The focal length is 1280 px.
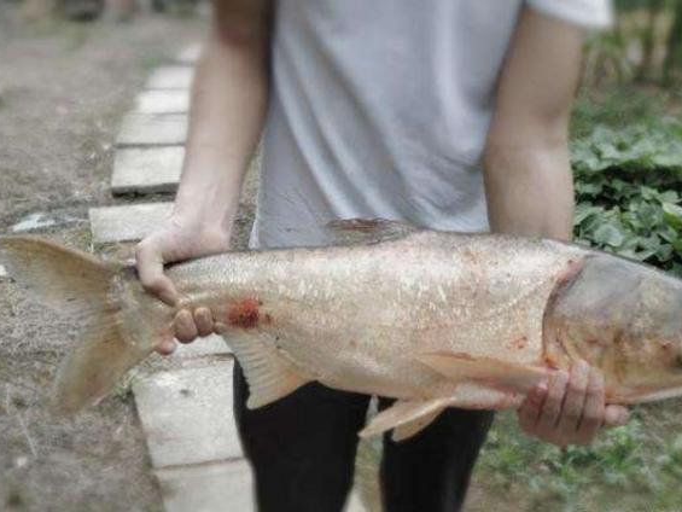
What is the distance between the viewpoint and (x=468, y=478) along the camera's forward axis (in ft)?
7.51

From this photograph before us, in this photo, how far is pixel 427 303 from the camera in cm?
194

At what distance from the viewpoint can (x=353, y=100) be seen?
198 centimetres

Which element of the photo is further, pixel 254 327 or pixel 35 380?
pixel 35 380

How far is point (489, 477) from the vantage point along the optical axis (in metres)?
3.49

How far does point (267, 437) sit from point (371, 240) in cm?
38

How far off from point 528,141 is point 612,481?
175 cm

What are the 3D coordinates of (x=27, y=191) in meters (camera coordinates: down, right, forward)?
(-0.27, -1.33, 5.45)

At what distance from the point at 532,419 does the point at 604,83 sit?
6.45 metres

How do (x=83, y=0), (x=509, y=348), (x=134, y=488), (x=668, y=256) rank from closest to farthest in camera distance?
(x=509, y=348) < (x=134, y=488) < (x=668, y=256) < (x=83, y=0)

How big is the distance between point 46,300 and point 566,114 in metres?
0.86

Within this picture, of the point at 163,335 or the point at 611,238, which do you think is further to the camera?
the point at 611,238

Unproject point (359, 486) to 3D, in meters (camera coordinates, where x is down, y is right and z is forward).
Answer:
(0.59, 0.05, 3.31)

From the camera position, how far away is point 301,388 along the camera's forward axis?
2063 millimetres

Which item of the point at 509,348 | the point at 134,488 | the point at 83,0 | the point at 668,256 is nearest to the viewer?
the point at 509,348

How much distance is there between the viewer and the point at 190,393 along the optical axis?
3.67 meters

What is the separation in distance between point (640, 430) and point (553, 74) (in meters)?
2.08

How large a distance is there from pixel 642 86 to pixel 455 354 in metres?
6.60

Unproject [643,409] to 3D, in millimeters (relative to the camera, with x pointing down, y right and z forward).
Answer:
(471, 927, 3912)

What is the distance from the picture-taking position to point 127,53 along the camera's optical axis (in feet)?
29.4

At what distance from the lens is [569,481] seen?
3.47 meters

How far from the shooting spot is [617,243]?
4.35m

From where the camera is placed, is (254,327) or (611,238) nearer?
(254,327)
